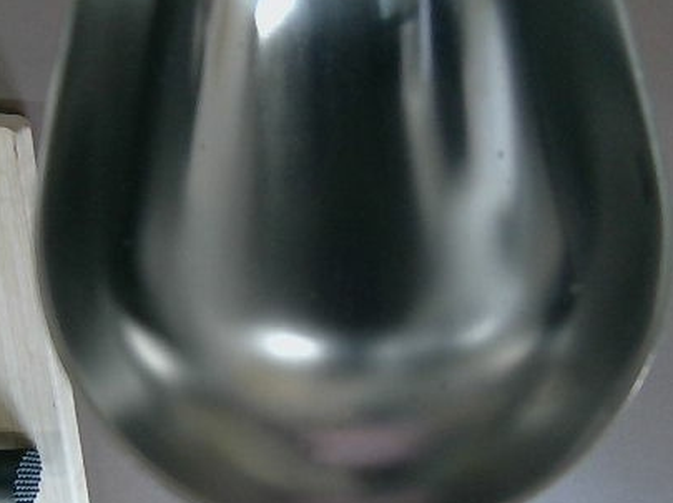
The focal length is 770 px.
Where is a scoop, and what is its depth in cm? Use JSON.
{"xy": [353, 219], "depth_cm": 9.4}
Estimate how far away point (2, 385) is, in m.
0.379
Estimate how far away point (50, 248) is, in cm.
10.6
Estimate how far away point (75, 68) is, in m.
0.110
